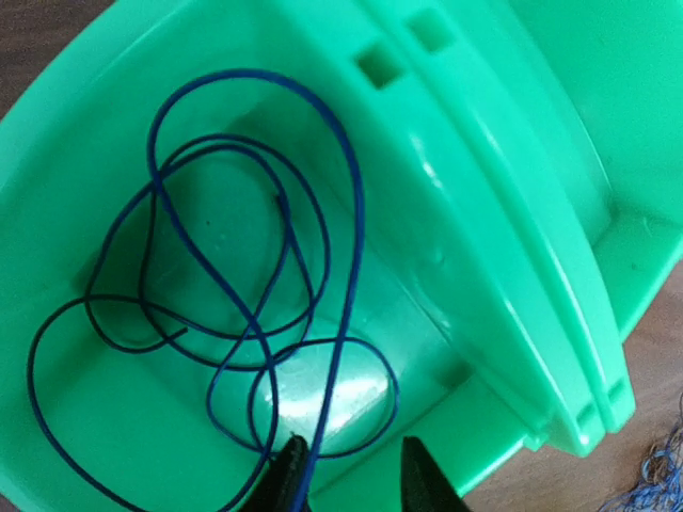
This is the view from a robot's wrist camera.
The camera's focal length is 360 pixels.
Q: What is the current distance between the fingertips and the green plastic bin located at x=513, y=128? Report lengths in inches. Return JSON.
A: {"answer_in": 3.5}
